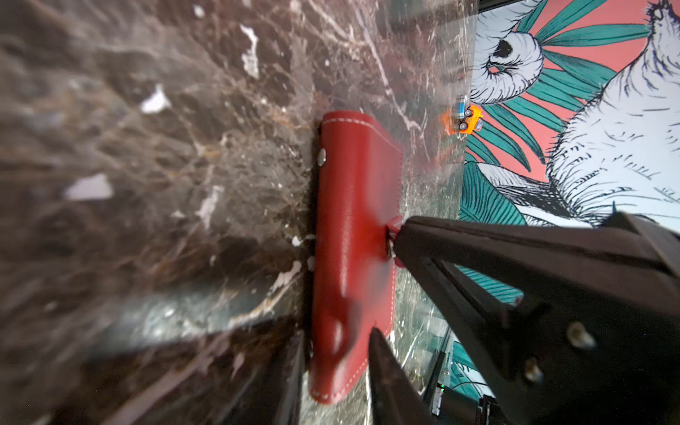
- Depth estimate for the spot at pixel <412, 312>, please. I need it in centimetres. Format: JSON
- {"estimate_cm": 26.1}
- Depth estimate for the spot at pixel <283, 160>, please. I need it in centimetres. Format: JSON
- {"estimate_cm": 8.4}
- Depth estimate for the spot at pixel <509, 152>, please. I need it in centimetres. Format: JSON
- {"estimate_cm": 58.0}
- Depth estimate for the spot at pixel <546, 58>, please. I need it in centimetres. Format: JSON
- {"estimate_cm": 53.9}
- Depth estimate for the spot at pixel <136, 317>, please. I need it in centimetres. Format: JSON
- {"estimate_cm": 5.2}
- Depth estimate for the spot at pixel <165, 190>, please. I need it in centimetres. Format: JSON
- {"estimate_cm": 5.4}
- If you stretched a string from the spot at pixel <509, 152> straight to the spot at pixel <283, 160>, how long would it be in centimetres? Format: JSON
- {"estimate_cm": 67.6}
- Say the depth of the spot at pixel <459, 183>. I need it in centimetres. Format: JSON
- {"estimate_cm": 50.9}
